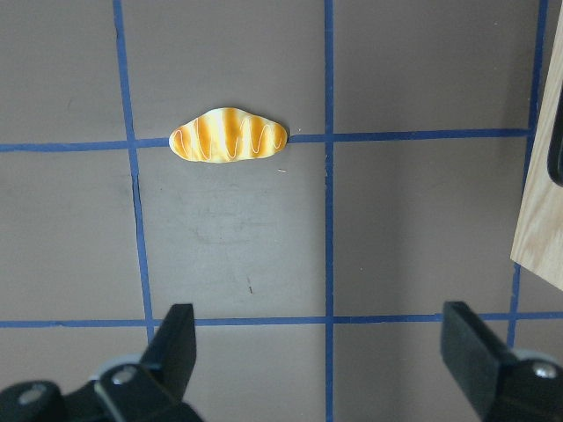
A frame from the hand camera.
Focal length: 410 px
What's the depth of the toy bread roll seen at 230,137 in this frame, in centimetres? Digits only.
46.9
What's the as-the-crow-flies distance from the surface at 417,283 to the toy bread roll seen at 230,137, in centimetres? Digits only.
30.2
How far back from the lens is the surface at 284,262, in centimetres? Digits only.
53.4
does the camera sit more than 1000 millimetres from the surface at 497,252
No.
